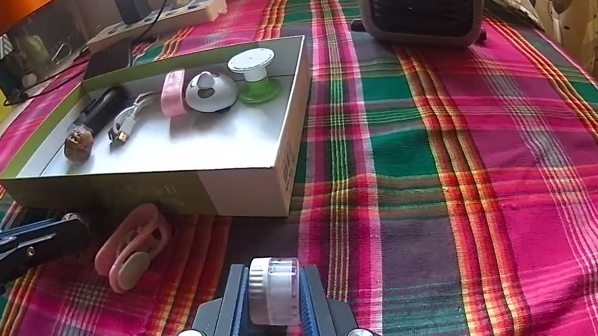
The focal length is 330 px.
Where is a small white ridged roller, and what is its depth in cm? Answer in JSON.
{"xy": [273, 278], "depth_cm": 11.5}
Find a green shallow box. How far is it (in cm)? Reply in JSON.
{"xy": [211, 181], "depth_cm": 15.6}
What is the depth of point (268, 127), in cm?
22.1
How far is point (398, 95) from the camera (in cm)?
22.0
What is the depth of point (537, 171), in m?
0.149
